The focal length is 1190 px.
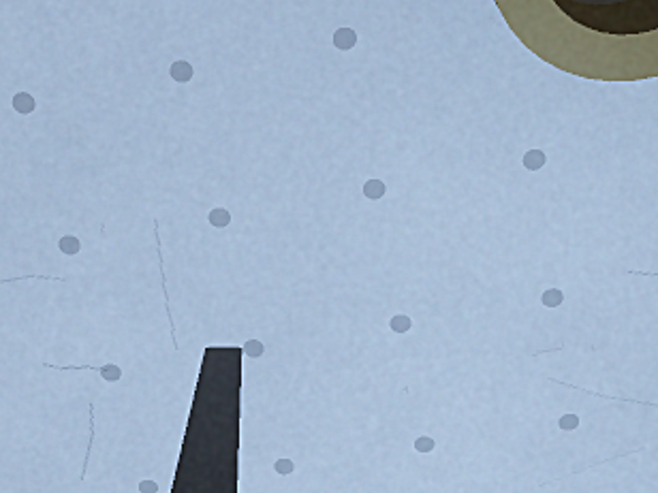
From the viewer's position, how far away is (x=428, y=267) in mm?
251

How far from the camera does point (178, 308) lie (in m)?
0.254

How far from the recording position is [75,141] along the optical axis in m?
0.236

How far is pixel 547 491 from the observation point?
0.912 ft

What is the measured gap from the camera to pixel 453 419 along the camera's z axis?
0.880ft

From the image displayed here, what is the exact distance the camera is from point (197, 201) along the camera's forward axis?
243mm
